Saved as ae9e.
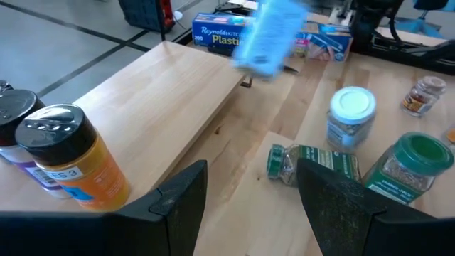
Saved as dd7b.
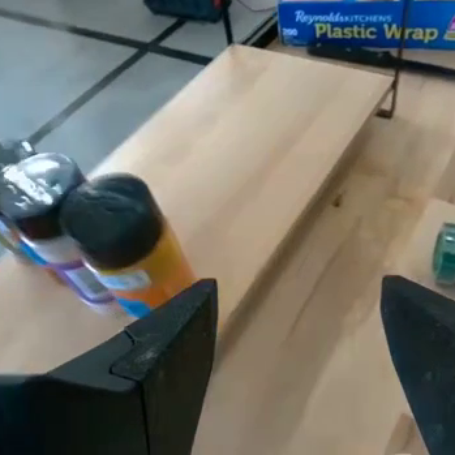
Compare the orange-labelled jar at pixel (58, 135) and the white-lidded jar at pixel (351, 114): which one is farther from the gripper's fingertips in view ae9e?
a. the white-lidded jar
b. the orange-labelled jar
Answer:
a
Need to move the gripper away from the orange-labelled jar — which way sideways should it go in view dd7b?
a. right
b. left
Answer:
a
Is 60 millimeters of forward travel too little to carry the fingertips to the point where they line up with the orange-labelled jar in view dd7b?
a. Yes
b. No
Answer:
a
